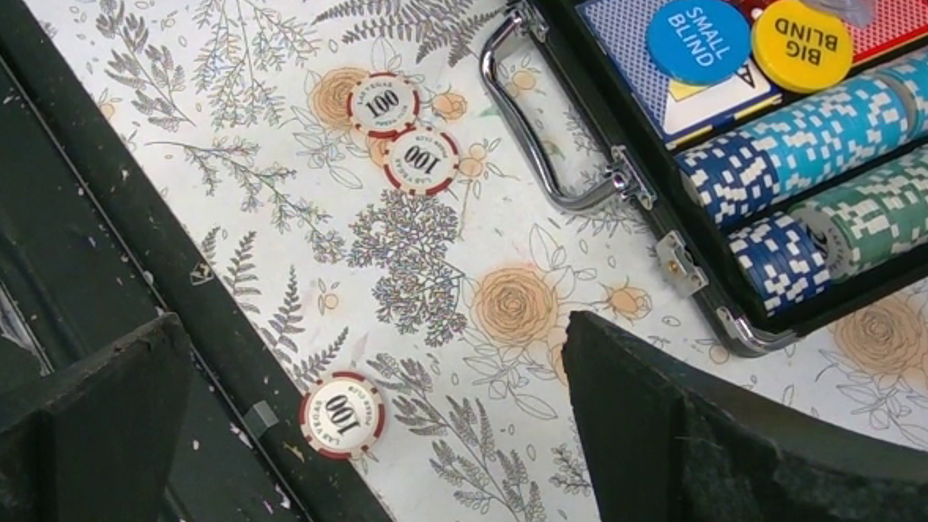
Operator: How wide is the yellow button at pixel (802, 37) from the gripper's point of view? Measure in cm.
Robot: ~5.1cm
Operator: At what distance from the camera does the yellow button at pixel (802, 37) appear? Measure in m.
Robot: ~0.332m
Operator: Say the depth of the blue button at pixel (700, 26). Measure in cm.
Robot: ~34.2cm
